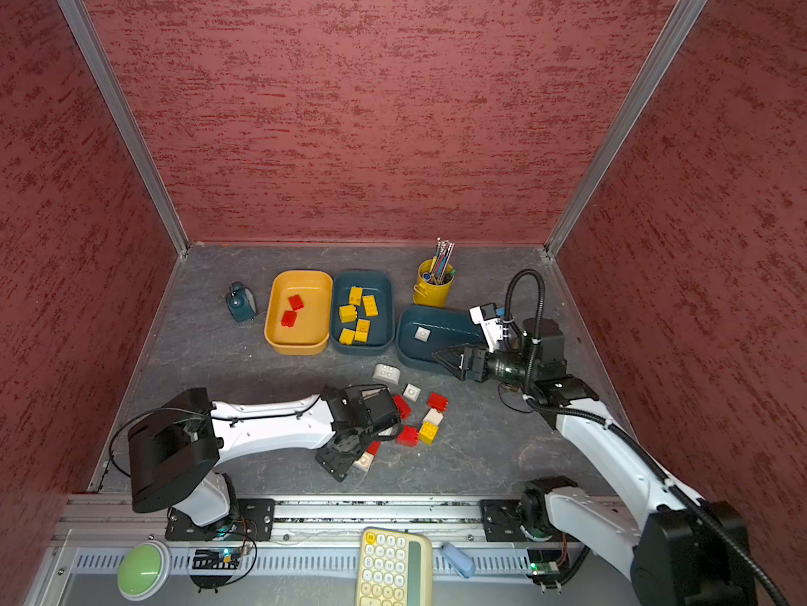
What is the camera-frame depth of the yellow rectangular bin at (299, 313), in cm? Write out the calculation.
True size ~ 23.7 cm
Opposite edges: (299, 271), (299, 355)
Apparent size = 355 - 271 = 84 px
Focal length ~ 390 px
Depth = focal length * true size / apparent size = 390 * 23.7 / 84 = 110.0 cm
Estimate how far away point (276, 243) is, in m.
1.278
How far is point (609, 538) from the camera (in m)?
0.517
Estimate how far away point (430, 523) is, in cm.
76.5
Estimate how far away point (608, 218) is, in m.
1.035
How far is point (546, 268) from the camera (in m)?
1.226
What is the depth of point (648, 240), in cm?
89.0
